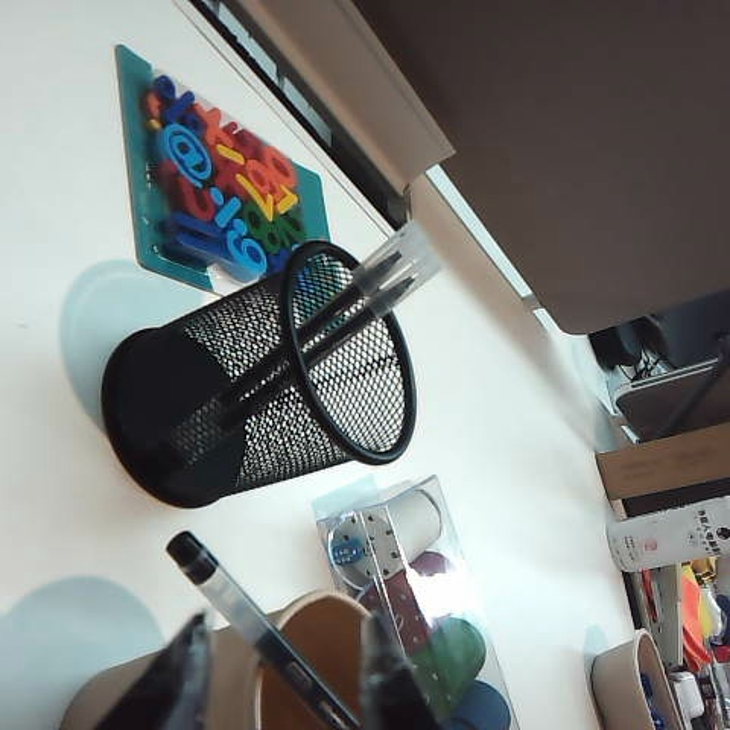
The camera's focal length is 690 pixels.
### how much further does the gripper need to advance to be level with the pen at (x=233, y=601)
~53mm

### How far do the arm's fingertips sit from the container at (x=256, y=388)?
~154mm

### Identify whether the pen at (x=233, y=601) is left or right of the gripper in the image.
Left

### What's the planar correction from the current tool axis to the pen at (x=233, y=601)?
20mm to the left, then 50mm down

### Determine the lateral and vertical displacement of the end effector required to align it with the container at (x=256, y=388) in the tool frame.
27mm to the left, then 45mm down

